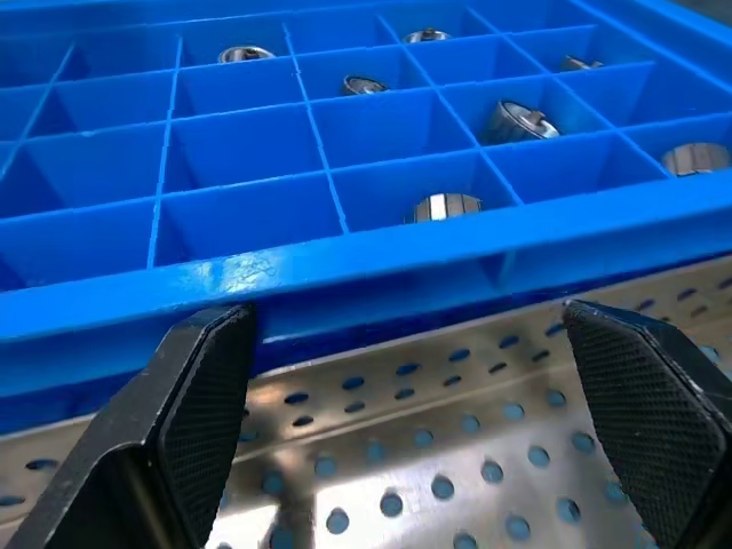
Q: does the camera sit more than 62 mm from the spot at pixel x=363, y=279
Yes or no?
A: Yes.
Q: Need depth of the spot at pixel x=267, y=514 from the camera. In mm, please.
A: 120
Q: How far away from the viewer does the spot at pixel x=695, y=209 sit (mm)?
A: 102
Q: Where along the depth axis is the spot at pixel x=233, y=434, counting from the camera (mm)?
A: 82
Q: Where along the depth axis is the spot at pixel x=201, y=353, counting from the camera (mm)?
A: 71
